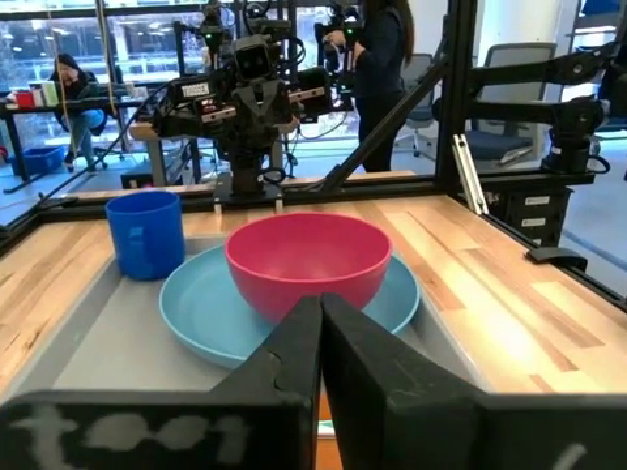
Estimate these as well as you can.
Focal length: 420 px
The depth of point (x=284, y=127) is 59.1 cm.
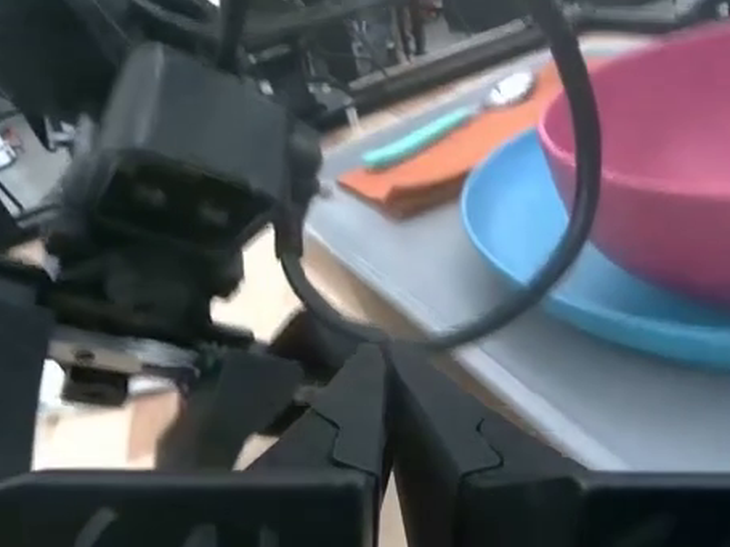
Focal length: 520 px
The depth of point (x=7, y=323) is 11.9 cm.
